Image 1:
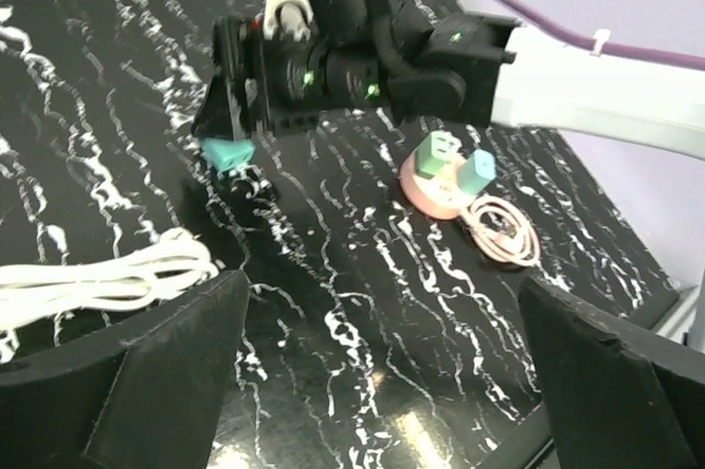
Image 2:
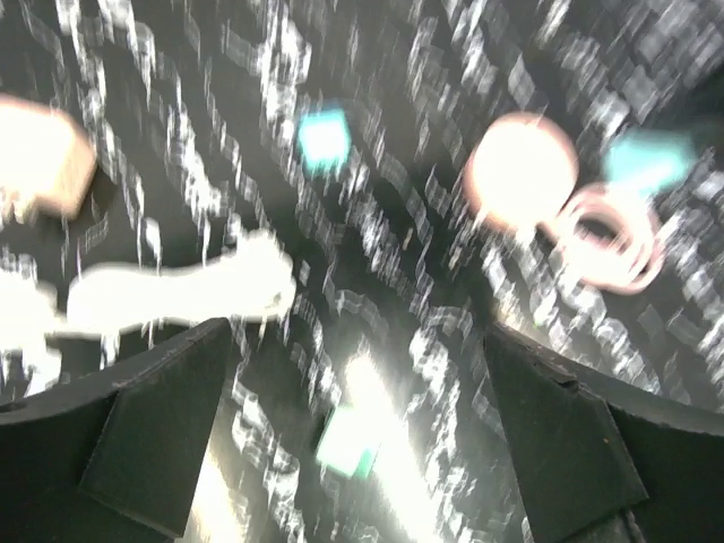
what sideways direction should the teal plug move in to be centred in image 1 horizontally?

right

